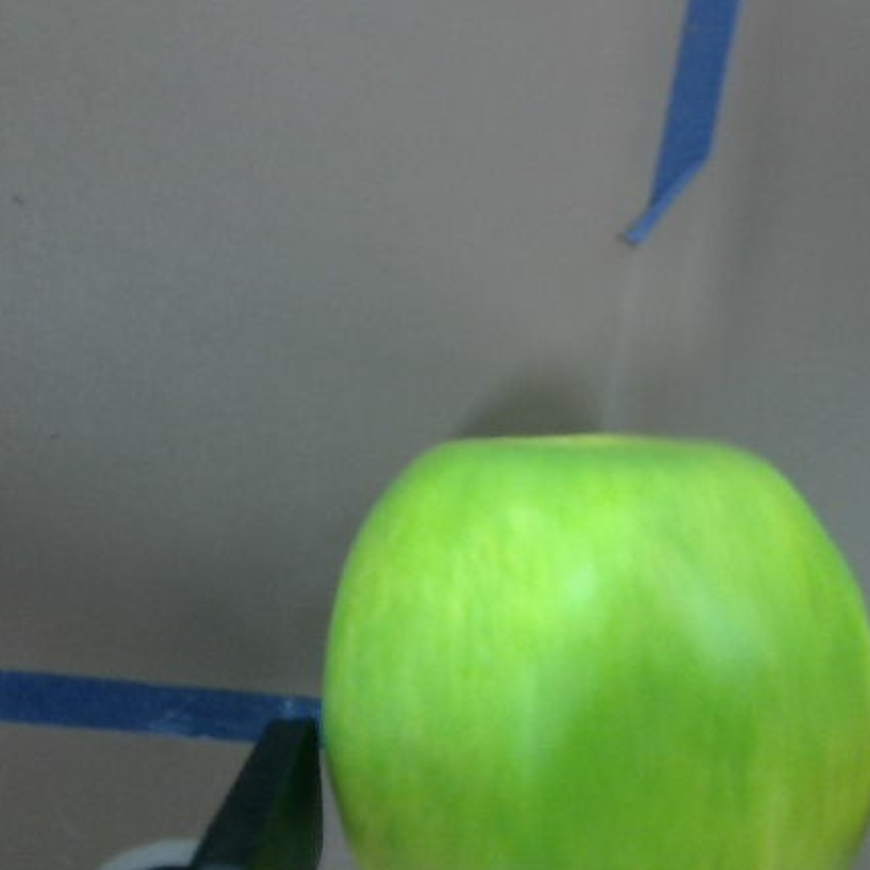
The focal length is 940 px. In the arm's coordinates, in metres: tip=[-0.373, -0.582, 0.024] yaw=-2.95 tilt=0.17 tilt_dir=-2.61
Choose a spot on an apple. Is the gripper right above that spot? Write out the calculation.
Apple: pixel (600, 667)
Spot straight below the gripper: (601, 734)
Offset right in the picture ≈ -0.006 m
Offset up in the picture ≈ 0.022 m
Picture right, in the arm's axes = (cos(yaw), sin(yaw)) = (cos(-2.95), sin(-2.95)) = (-0.982, -0.190)
Picture up, in the arm's axes = (-sin(yaw), cos(yaw)) = (0.190, -0.982)
Move = offset right · picture right + offset up · picture up = -0.006 · (-0.982, -0.190) + 0.022 · (0.190, -0.982) = (0.010, -0.020) m
New position = tip + move = (-0.373, -0.582) + (0.010, -0.020) = (-0.363, -0.602) m
Distance to move = √(0.010² + (-0.020)²) = 0.022 m
Lined up (within 0.02 m)? 0.022 ≥ 0.02, so no
